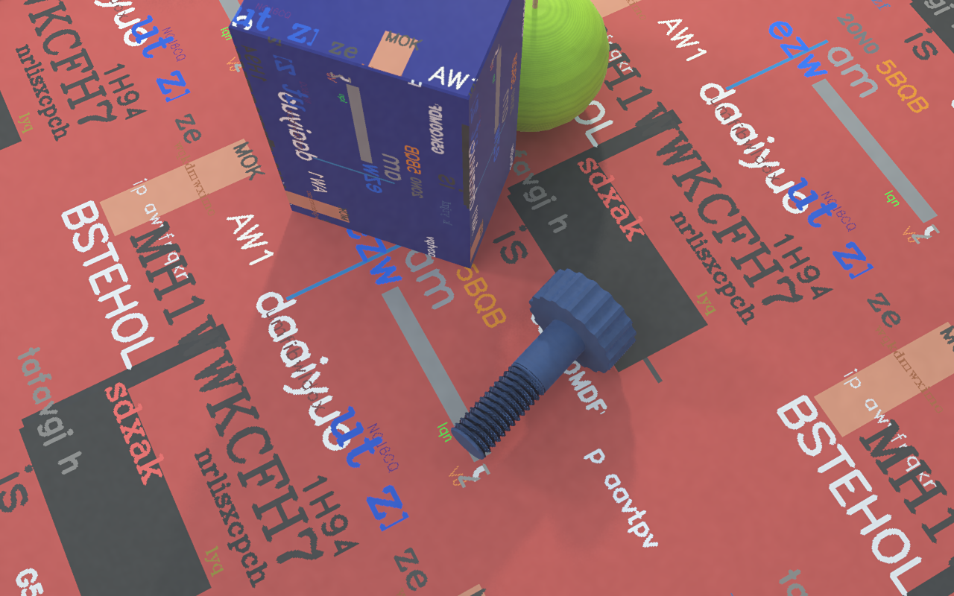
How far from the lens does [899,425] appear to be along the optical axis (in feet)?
1.524

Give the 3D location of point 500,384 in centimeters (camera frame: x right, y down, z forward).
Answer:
(1.0, 3.8, 44.1)

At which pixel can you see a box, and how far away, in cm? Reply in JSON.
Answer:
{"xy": [389, 112], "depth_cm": 39.1}

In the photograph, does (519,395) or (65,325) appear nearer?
(519,395)

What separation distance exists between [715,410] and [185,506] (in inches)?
9.60

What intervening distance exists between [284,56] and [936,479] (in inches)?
13.25

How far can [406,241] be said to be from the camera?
493mm

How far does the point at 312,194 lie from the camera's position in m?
0.482

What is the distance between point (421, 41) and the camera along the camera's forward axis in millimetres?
374

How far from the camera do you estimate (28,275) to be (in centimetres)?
49.4

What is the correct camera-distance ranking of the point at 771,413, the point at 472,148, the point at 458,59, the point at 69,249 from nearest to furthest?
the point at 458,59
the point at 472,148
the point at 771,413
the point at 69,249

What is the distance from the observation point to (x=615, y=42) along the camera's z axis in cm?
55.1

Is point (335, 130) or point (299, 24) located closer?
point (299, 24)

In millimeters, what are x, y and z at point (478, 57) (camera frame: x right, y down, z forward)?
(1, -88, 371)

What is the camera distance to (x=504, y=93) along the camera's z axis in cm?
43.2

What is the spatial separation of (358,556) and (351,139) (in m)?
0.180

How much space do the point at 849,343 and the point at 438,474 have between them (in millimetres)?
204

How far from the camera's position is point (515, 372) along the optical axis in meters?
0.444
